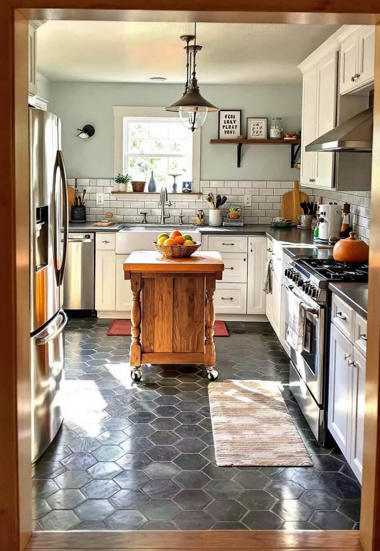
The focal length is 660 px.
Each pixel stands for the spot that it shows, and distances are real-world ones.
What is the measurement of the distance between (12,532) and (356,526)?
1.60 metres

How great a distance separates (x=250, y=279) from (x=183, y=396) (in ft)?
8.39

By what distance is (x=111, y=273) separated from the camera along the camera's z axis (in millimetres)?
7008

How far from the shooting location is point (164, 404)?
4461mm

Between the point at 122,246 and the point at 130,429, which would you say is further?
the point at 122,246

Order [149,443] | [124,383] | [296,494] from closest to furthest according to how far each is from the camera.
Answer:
[296,494] < [149,443] < [124,383]

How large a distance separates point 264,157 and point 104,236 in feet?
6.88

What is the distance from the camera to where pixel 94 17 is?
193cm

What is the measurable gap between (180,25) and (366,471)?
11.5ft

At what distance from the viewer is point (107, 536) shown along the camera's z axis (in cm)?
218

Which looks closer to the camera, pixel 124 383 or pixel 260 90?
pixel 124 383

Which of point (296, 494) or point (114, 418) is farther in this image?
point (114, 418)

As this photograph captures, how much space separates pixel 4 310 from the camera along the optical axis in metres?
1.92

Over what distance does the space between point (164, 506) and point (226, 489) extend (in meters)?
0.35

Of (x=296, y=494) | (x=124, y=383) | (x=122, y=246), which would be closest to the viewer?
(x=296, y=494)

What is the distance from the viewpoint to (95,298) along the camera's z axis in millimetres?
7055

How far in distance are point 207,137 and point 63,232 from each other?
155 inches

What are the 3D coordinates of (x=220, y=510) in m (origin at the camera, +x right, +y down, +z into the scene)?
(0.14, 1.08, 3.03)

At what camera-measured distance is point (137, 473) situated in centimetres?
341

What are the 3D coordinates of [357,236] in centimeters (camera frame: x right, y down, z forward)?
(136, -31, 532)

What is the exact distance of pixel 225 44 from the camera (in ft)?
17.1

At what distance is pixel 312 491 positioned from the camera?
127 inches

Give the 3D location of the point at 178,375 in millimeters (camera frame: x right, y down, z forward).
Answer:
(-91, 785, 5137)
